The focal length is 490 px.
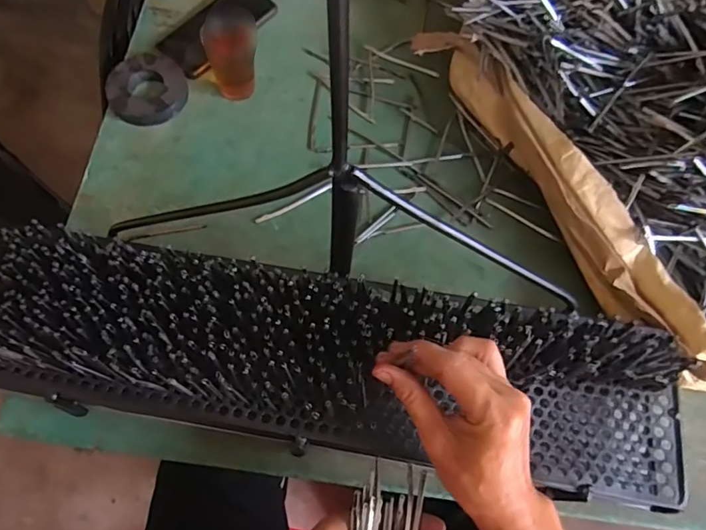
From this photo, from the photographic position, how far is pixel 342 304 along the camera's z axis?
38.6cm

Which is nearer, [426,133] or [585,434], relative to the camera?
[585,434]

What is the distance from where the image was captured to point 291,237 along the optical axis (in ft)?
1.80

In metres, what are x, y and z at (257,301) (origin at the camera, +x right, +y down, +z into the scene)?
(-0.076, 0.029, 0.383)

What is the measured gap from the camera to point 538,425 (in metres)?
0.41

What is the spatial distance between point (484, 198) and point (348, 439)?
12.87 inches

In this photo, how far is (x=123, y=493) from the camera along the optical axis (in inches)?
38.10

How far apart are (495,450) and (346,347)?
0.13 meters

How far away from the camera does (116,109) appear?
0.59m

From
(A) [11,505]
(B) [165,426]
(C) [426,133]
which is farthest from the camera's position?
(A) [11,505]

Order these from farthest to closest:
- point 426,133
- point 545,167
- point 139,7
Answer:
point 139,7 > point 426,133 > point 545,167

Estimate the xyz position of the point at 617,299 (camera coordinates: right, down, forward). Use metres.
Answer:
(0.253, 0.034, 0.492)

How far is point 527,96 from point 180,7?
1.588 feet

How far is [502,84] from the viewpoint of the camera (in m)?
0.57

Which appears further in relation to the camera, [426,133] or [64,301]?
[426,133]

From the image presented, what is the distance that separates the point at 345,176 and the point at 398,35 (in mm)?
483

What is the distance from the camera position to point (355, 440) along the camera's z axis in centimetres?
38.3

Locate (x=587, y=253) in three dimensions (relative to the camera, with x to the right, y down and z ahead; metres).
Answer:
(0.232, -0.010, 0.510)

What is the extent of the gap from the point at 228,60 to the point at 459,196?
1.043 ft

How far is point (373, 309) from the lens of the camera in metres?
0.39

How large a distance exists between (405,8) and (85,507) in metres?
1.09

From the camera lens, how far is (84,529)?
0.94 m

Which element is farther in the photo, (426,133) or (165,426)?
(426,133)
